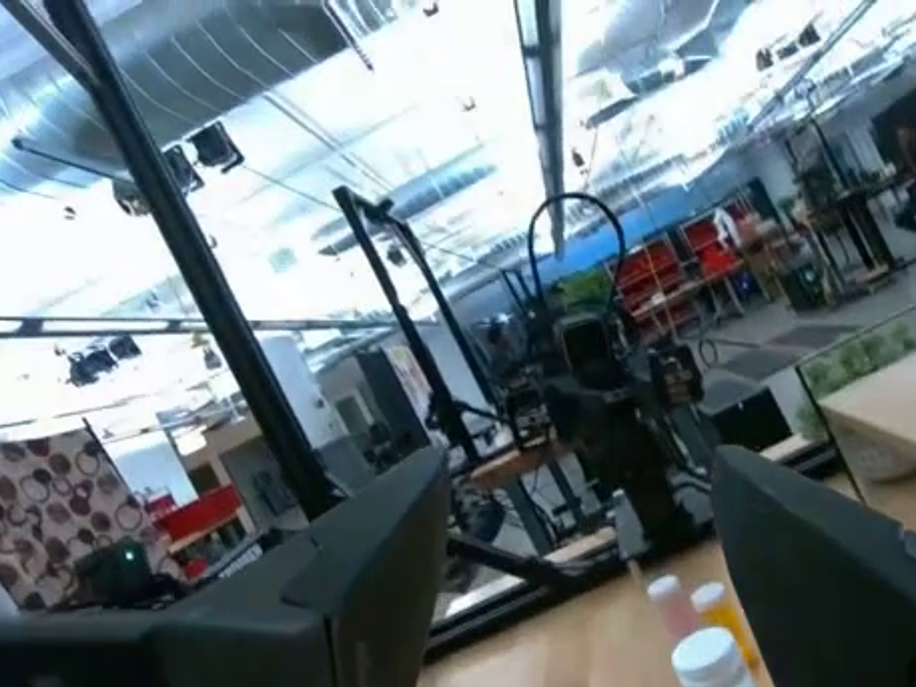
<question>Which border of the frame, left or right, lies furthest from the white bottle at (710, 669)?</question>
<answer>left</answer>
<question>If I add a logo on one half, which half makes it overlap the white bottle at (710, 669), left or right?</question>
<answer>right</answer>
